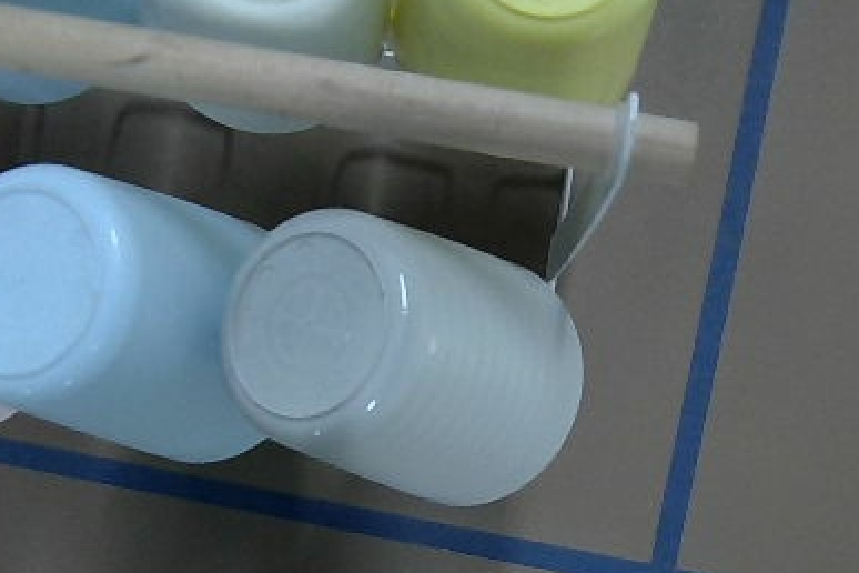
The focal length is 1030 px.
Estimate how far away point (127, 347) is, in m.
0.232
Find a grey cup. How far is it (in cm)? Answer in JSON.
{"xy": [402, 372], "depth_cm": 23.0}
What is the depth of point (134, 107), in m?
0.388
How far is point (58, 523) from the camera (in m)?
0.391
